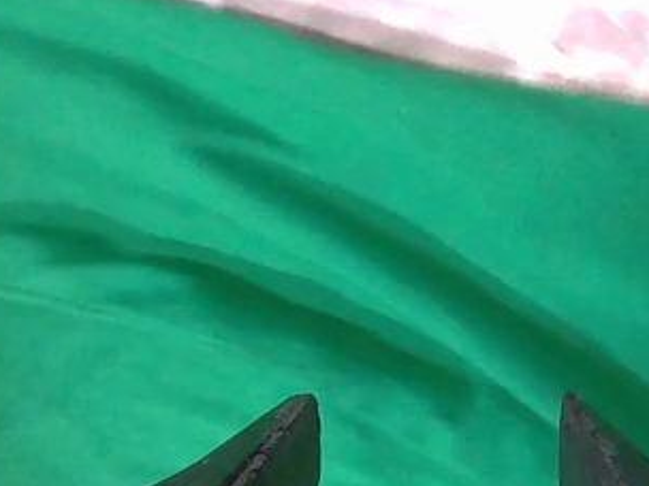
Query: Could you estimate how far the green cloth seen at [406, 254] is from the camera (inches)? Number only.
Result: 8.5
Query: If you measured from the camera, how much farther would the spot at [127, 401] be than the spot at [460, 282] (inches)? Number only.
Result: 3.5
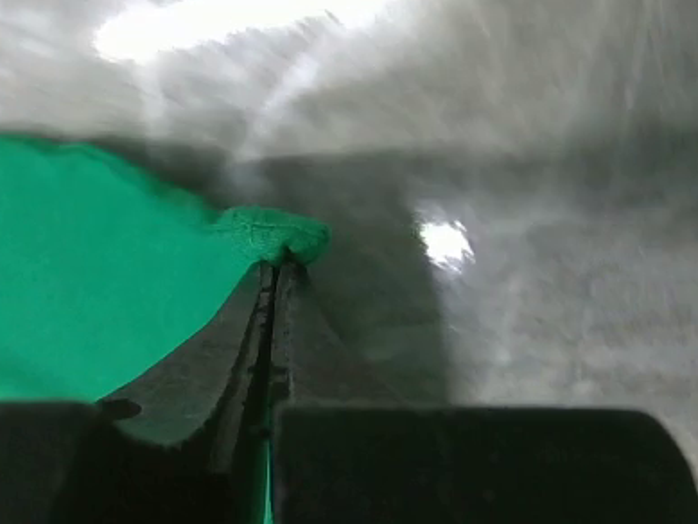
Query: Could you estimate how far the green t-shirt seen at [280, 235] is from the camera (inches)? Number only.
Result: 6.5
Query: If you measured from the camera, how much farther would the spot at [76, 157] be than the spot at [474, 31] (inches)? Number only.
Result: 1.9
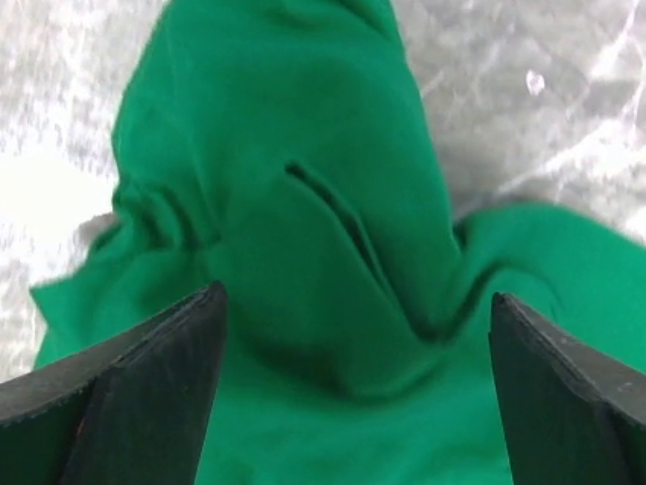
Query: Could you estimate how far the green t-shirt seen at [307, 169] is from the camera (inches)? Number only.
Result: 6.2
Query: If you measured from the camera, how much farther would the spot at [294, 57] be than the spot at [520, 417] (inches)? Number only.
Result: 1.7
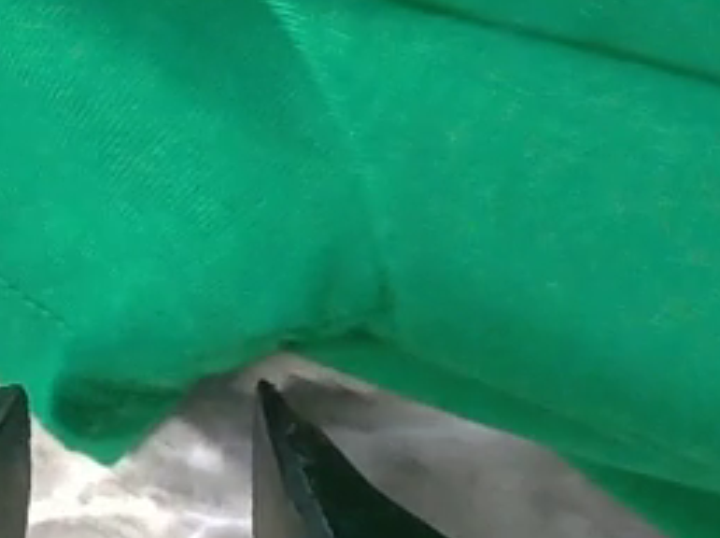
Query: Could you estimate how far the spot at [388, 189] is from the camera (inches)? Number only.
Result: 4.3
